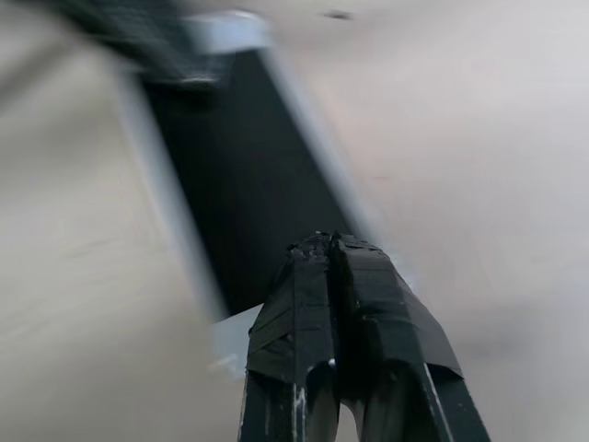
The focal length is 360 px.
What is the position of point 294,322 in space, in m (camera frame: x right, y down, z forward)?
(0.001, 0.017, 0.061)

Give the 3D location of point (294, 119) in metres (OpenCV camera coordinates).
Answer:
(0.002, -0.034, 0.123)

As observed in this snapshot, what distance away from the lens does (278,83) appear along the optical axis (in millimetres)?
128

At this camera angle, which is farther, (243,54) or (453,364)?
(243,54)

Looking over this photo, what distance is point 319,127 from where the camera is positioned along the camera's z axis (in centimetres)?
12.5

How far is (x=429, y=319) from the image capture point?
0.214 feet

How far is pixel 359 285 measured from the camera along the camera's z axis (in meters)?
0.07

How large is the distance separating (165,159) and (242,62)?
0.04 m

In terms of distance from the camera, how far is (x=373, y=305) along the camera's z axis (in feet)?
0.21

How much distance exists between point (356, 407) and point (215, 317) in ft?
0.15

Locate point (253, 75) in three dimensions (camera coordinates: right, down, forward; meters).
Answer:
(-0.013, -0.050, 0.126)

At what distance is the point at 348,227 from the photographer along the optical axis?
4.41 inches

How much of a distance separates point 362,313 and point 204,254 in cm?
5.4

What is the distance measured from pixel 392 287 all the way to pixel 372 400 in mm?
20

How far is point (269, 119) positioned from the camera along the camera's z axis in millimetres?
122

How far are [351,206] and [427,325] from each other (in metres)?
0.06

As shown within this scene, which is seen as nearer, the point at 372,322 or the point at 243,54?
the point at 372,322

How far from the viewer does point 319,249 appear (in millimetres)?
81

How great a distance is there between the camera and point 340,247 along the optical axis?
0.258ft

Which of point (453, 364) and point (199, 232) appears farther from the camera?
point (199, 232)

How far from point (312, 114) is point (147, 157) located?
5.7cm
